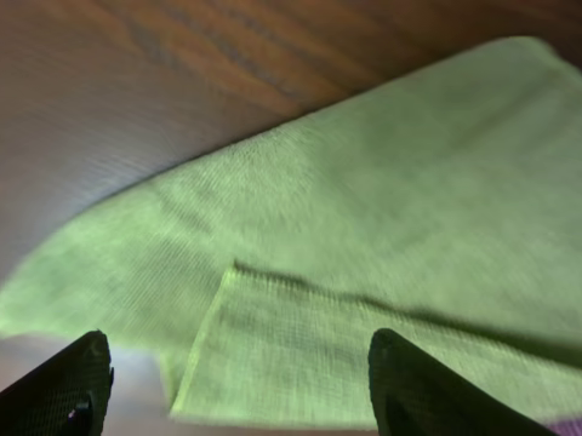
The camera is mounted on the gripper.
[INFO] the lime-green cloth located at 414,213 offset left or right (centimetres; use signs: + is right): +8.9
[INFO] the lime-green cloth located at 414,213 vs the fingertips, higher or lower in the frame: higher
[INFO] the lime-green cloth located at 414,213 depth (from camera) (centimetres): 19.5
